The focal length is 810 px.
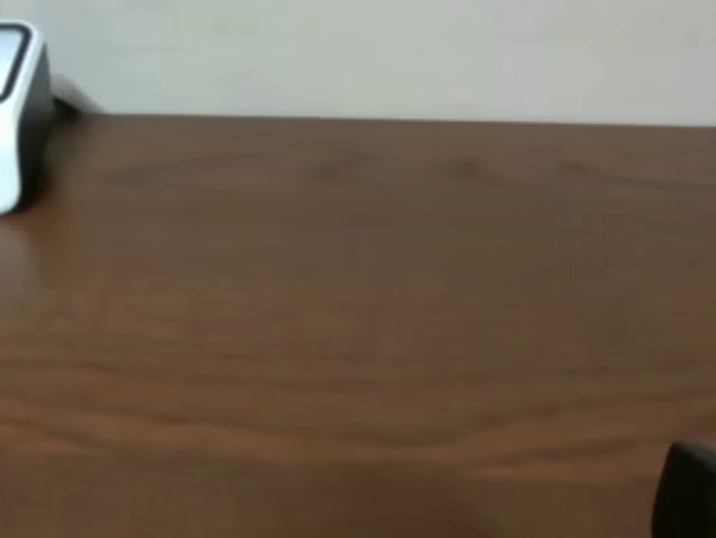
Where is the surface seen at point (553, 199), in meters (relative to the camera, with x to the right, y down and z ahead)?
(0.117, -0.043, 0.517)

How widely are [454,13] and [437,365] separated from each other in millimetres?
291

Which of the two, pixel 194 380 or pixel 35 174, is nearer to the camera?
pixel 194 380

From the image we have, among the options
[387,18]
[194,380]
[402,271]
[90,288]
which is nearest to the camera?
[194,380]

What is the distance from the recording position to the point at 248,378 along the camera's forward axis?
0.36 meters

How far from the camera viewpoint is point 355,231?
18.46 inches

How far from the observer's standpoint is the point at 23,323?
1.243ft

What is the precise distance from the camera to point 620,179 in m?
0.55

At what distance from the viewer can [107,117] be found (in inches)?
23.22

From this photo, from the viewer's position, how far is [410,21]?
1.853ft

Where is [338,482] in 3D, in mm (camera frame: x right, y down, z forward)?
(-9, 81, 313)

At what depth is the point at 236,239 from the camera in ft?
1.50

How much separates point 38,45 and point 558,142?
0.36 meters

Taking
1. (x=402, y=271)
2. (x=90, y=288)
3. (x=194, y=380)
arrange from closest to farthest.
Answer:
(x=194, y=380) → (x=90, y=288) → (x=402, y=271)

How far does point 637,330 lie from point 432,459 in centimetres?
13.9

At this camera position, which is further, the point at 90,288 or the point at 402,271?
the point at 402,271

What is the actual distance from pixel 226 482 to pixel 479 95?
0.38 m

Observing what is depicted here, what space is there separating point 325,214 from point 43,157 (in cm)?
20.6

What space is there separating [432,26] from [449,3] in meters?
0.02

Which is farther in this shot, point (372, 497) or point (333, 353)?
point (333, 353)

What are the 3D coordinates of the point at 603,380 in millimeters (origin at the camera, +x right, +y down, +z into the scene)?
(106, 49, 377)

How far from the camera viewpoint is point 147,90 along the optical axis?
58.5 centimetres

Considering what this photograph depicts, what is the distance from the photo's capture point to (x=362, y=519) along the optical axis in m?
0.30
